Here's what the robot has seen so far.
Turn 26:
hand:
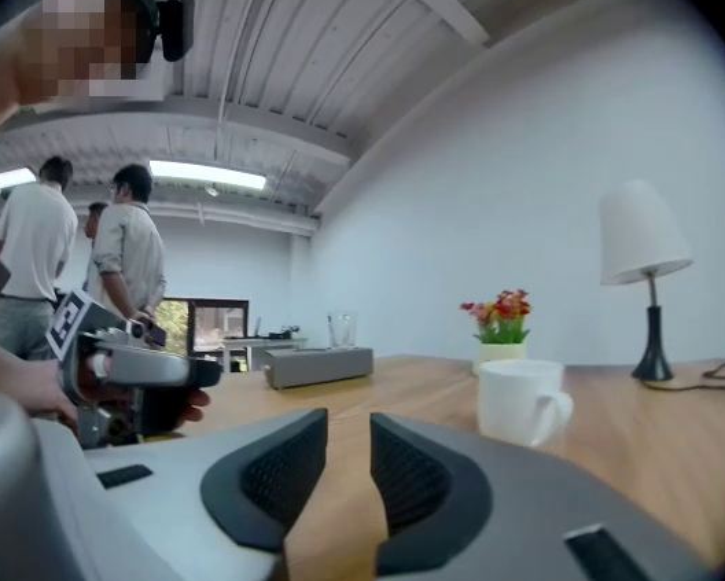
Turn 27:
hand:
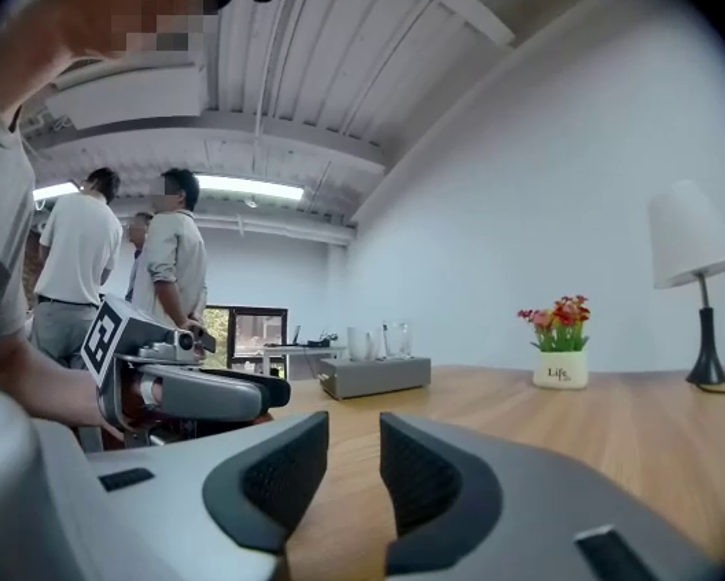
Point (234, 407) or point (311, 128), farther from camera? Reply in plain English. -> That would be point (311, 128).
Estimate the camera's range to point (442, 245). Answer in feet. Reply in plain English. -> The depth is 5.2 feet.
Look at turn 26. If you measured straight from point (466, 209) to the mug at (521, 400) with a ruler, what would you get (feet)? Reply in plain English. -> Straight line: 4.4 feet.
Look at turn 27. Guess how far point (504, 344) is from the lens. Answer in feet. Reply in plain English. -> About 3.5 feet from the camera.
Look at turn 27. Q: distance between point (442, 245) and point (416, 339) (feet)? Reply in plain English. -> My estimate is 2.7 feet.
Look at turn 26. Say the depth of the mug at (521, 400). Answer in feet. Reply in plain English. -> About 0.4 feet.
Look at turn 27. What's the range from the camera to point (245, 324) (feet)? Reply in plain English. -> Roughly 10.2 feet from the viewpoint.
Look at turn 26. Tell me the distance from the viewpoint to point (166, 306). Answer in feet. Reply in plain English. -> Its depth is about 7.9 feet.
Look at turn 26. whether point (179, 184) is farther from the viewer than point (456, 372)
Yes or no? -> yes
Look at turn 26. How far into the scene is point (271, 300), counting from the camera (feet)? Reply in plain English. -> Maybe 10.9 feet.
